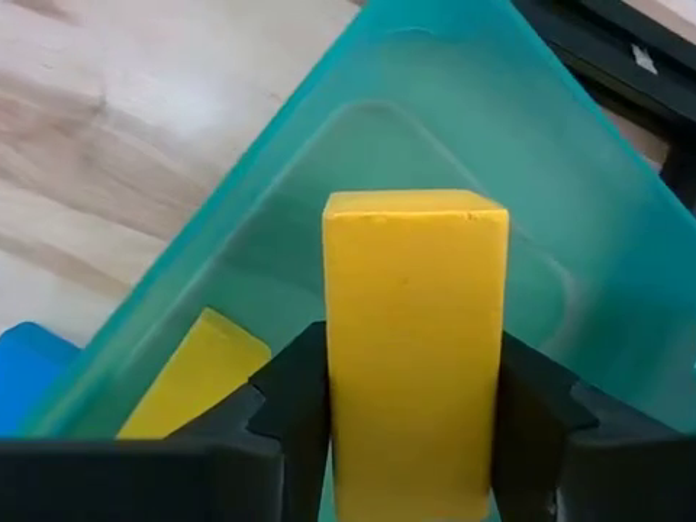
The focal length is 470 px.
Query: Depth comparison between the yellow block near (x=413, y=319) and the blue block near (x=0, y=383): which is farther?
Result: The blue block.
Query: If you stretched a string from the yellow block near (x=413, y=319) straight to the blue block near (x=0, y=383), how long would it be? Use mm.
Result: 121 millimeters.
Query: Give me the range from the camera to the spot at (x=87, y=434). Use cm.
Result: 15 centimeters.
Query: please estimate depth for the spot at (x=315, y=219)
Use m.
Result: 0.15 meters.
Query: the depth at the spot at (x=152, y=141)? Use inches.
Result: 5 inches.
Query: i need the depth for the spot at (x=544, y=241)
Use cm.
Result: 16 centimeters.
